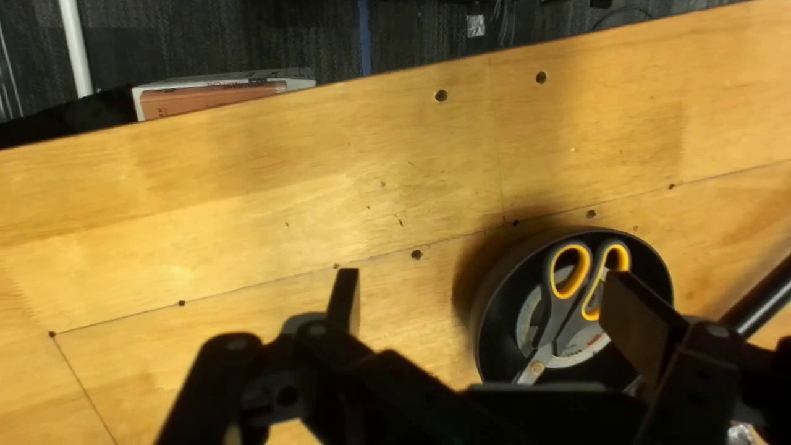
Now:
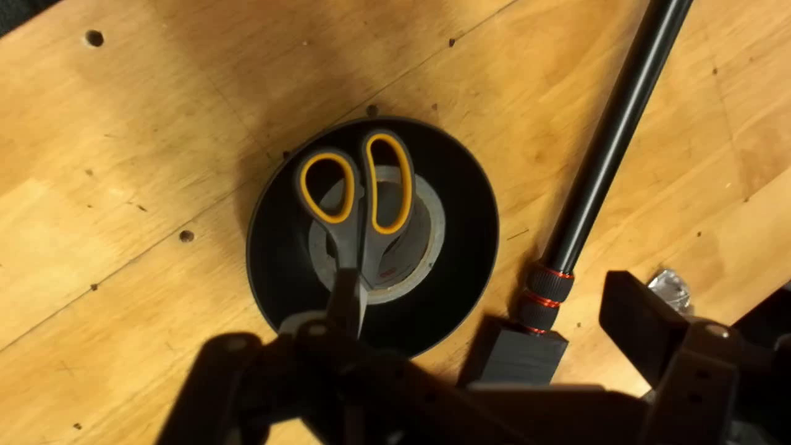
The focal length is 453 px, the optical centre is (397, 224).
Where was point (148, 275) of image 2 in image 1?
[376, 272]
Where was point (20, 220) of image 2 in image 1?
[319, 199]
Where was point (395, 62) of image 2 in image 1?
[625, 185]
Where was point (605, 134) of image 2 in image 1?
[756, 301]
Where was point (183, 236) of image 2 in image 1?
[414, 253]
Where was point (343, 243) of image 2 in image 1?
[555, 315]
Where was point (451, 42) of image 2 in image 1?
[671, 186]
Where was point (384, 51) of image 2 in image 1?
[622, 175]
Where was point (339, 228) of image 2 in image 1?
[559, 303]
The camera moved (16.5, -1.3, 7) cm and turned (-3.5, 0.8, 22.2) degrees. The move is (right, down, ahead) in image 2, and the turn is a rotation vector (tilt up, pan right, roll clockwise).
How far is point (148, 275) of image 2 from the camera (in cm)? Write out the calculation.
Same point in image 1: (376, 272)
Lens distortion: small
Corrected for the turn = (376, 272) rotated by (3.5, -0.8, -22.2) degrees = (384, 250)
Shift in x = 384 - 148 = 236 px
Pixels from centre = 384 - 397 = -13 px
Depth = (focal length · move right - pixels from centre · move ahead) / shift = (453 · 16.5 - (-13) · 7) / 236 = (7474.5 - (-91)) / 236 = 7565.5 / 236 = 32.1 cm
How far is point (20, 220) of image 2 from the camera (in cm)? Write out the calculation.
Same point in image 1: (319, 199)
Lens distortion: small
Corrected for the turn = (319, 199) rotated by (3.5, -0.8, -22.2) degrees = (303, 205)
Shift in x = 303 - 20 = 283 px
Pixels from centre = 303 - 397 = -94 px
Depth = (focal length · move right - pixels from centre · move ahead) / shift = (453 · 16.5 - (-94) · 7) / 283 = (7474.5 - (-658)) / 283 = 8132.5 / 283 = 28.7 cm
